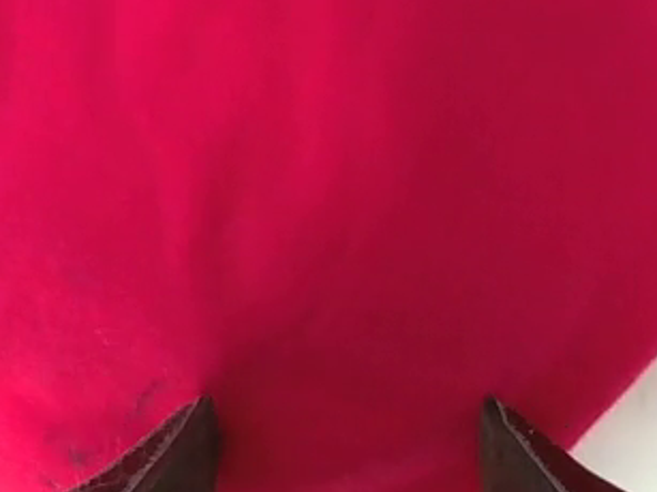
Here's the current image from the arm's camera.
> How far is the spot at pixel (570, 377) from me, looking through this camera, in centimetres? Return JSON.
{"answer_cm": 14.4}
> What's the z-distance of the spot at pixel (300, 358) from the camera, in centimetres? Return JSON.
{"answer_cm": 15.0}
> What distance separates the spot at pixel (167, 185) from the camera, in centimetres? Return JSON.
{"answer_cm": 15.3}
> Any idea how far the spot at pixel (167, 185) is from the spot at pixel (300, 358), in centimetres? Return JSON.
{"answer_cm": 3.9}
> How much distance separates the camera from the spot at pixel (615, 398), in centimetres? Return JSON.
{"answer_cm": 14.5}
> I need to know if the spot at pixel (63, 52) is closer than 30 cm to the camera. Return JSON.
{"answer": true}
